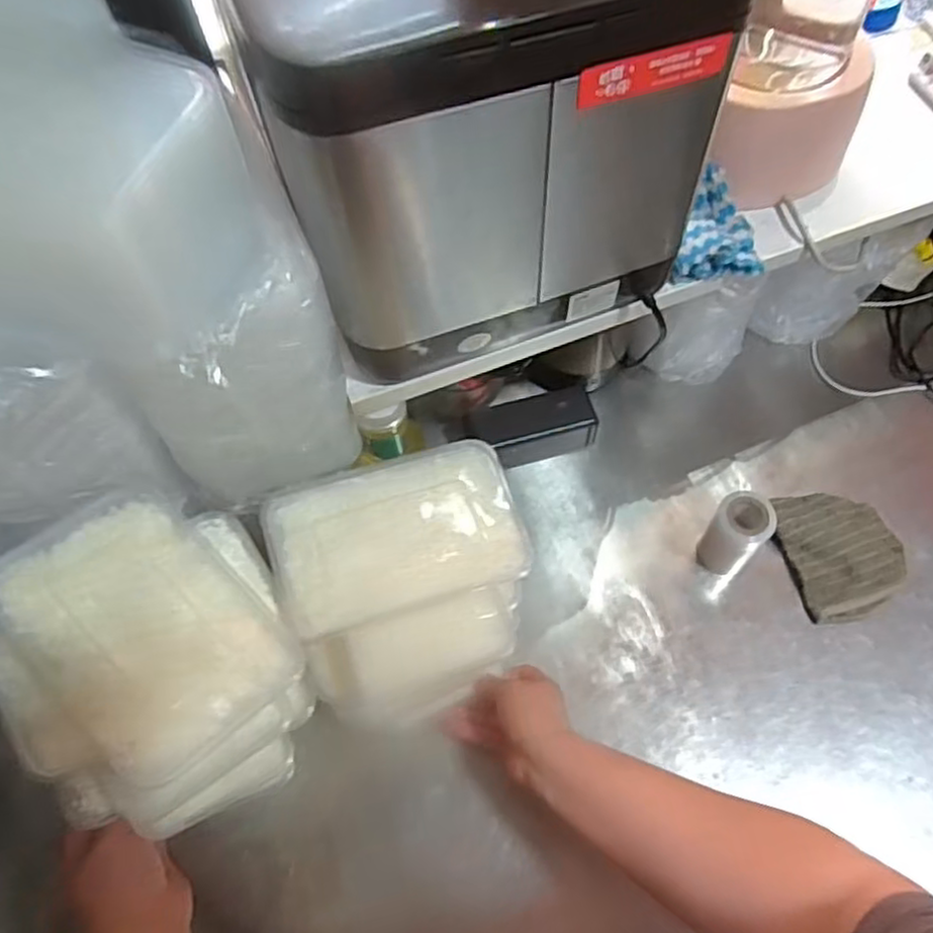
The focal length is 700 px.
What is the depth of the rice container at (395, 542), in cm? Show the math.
Opposite edges: (274, 572), (514, 504)
True size ≈ 17.8 cm
Size in pixels = √((514 - 274)² + (572 - 504)²) = 249 px
Distance from the camera = focal length × true size / size in pixels = 700 × 17.8 / 249 = 50.0 cm
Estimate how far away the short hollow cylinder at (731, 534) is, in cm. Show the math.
Opposite edges: (759, 495), (713, 576)
True size ≈ 8.9 cm
Size in pixels = √((759 - 713)² + (576 - 495)²) = 93 px
Distance from the camera = focal length × true size / size in pixels = 700 × 8.9 / 93 = 67.0 cm
